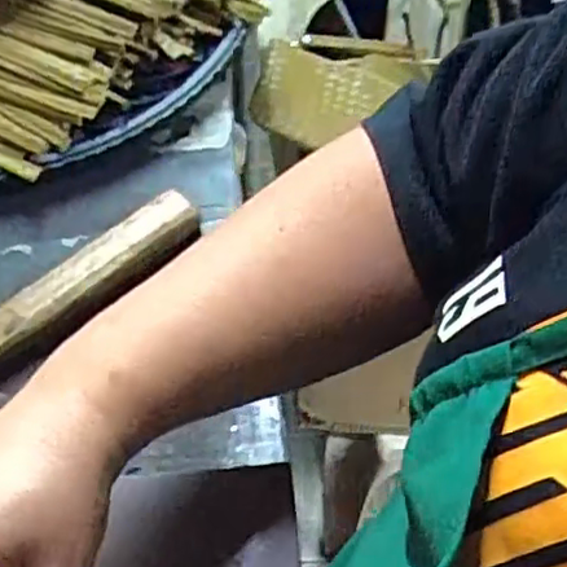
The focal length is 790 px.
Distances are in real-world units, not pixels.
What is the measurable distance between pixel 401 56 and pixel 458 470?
2.353 feet

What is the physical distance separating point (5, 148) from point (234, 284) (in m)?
0.354

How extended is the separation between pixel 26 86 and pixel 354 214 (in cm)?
37.1

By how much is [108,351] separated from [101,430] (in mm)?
32

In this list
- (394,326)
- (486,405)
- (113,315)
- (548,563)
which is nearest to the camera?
(548,563)

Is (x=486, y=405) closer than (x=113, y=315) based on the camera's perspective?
Yes

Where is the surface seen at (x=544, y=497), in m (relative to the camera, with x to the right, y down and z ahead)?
(0.068, 0.056, 0.201)

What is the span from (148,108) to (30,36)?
0.096 meters

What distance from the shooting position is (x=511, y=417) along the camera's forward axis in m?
0.217

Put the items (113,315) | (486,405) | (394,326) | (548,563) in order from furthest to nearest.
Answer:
(394,326) > (113,315) > (486,405) > (548,563)

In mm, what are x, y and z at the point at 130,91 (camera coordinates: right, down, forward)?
(-118, -141, 629)

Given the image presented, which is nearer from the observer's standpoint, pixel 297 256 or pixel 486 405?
pixel 486 405

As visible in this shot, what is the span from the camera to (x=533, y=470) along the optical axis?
0.674ft

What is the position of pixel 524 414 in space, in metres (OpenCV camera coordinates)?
(0.066, 0.037, 0.215)

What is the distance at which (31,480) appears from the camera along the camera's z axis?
22.7 centimetres

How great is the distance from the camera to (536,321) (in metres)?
0.223

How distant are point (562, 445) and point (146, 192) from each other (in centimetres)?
44.3

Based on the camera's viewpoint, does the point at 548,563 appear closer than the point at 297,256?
Yes

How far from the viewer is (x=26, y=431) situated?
243 millimetres

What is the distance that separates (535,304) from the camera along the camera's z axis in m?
0.227

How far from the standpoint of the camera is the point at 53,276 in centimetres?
49.5

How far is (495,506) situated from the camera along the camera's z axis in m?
0.212

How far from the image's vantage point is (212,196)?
1.936ft
